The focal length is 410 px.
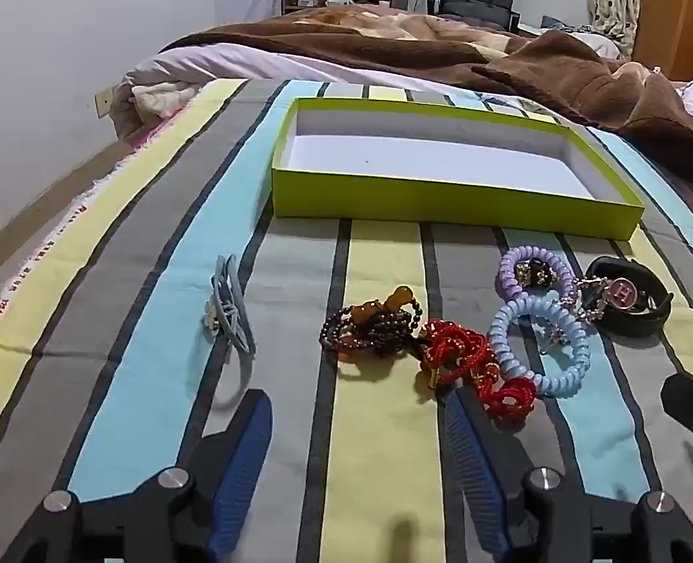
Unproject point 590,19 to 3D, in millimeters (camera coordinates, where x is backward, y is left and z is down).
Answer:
(-1900, -1538, -1698)

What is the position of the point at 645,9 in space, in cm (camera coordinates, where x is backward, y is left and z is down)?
(-150.8, -170.4, -159.3)

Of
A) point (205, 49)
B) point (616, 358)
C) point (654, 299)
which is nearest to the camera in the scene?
point (616, 358)

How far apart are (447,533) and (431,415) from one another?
52 millimetres

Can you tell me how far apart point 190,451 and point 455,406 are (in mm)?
103

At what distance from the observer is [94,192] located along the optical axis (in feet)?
0.908

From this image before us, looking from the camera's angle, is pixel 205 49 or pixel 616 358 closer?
pixel 616 358

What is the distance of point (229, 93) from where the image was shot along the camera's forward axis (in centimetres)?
44.4

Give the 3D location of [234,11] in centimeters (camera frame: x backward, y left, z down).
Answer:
(-173.3, 58.0, -138.5)

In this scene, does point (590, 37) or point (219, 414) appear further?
point (590, 37)

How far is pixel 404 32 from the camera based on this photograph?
101.2 cm

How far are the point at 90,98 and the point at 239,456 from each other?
1.510 m

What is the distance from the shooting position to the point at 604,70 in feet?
2.173

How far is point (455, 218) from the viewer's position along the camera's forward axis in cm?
26.3

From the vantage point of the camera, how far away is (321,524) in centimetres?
12.7

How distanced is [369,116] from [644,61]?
2336mm

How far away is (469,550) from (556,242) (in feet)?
0.710

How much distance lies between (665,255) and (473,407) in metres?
0.286

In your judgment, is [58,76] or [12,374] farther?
[58,76]

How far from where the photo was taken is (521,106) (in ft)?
2.002

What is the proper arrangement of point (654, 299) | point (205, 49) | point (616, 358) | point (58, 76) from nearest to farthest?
point (616, 358) < point (654, 299) < point (205, 49) < point (58, 76)

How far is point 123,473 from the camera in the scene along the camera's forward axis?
0.132 metres

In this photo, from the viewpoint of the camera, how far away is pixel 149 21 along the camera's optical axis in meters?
1.230
